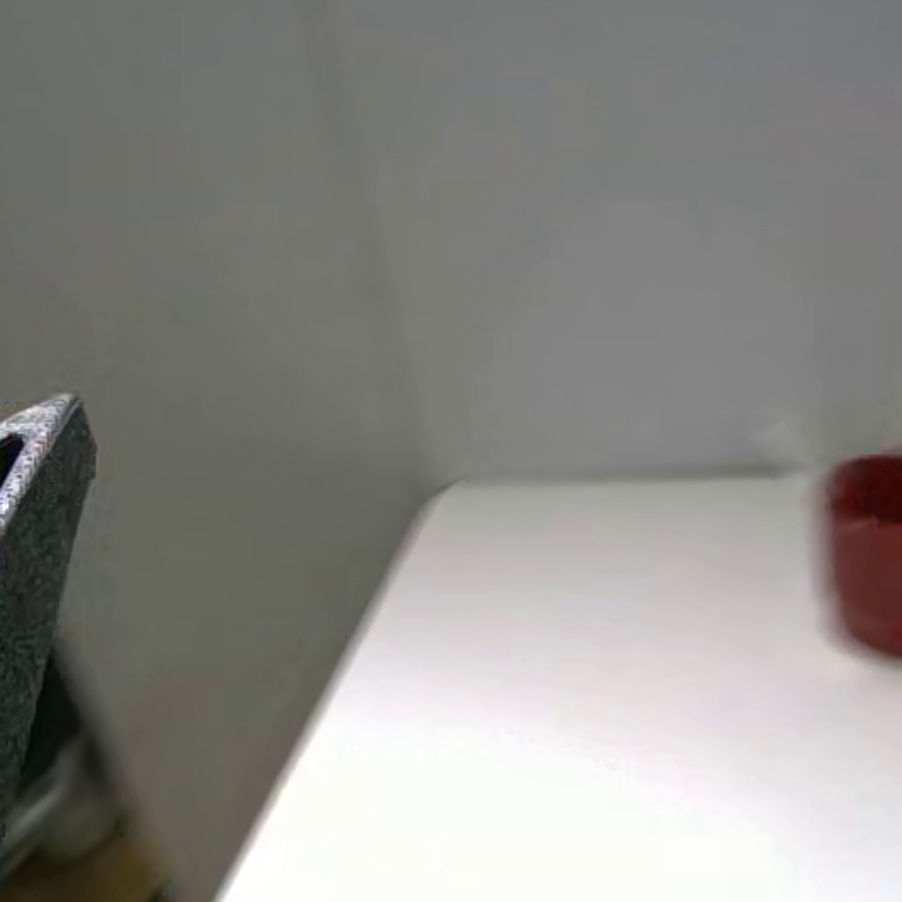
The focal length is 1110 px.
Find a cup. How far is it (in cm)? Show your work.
Pixel: (890, 550)
Opposite edges: (888, 455), (897, 658)
Apparent span = sqrt((897 - 888)**2 + (658 - 455)**2) = 203 px
Physical span ~ 11.2 cm
Distance from the camera = focal length * physical span / apparent span = 1110 * 11.2 / 203 = 61.2 cm
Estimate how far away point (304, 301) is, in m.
0.846
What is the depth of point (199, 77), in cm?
77.8
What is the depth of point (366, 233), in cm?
80.4
